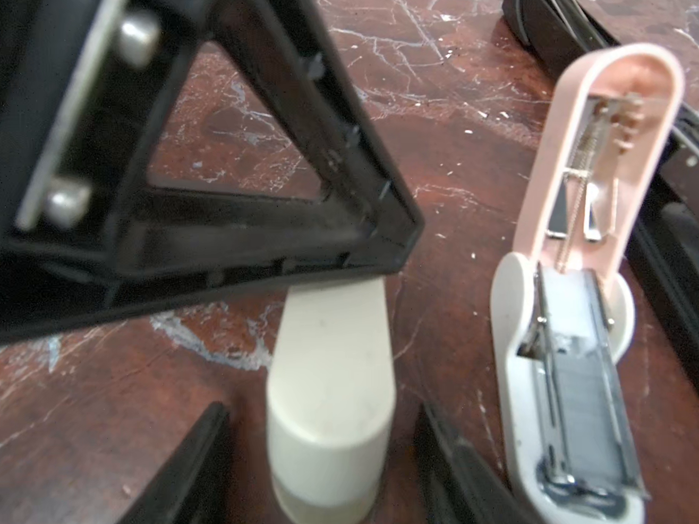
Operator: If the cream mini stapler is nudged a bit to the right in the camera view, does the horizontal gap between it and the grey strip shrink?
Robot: Yes
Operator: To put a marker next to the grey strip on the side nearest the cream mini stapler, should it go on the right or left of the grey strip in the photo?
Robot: Left
